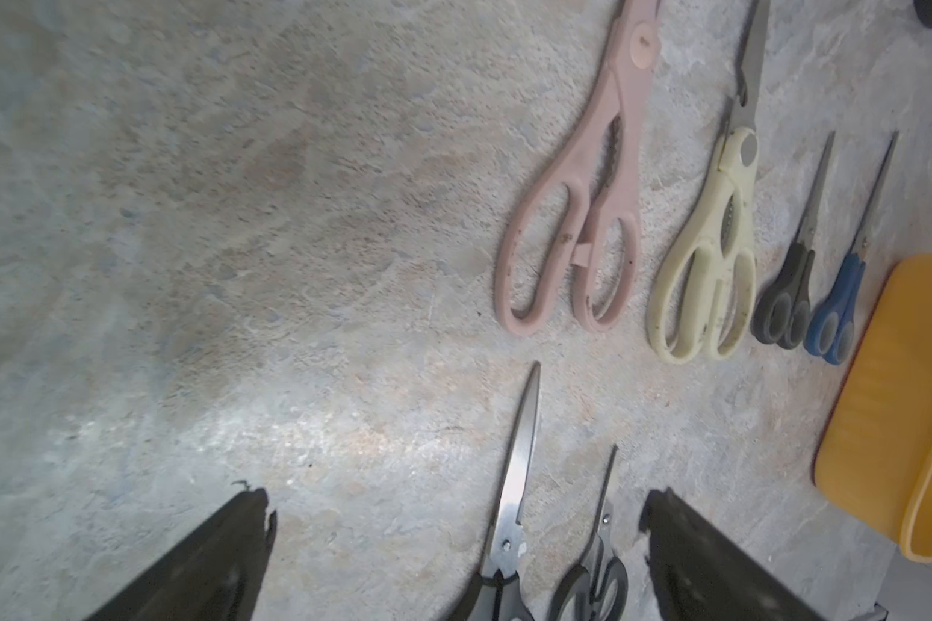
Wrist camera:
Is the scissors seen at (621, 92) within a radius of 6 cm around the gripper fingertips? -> no
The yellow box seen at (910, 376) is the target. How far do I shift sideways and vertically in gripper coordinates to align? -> right: 35.7 cm and down: 12.1 cm
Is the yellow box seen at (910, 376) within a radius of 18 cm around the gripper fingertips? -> no
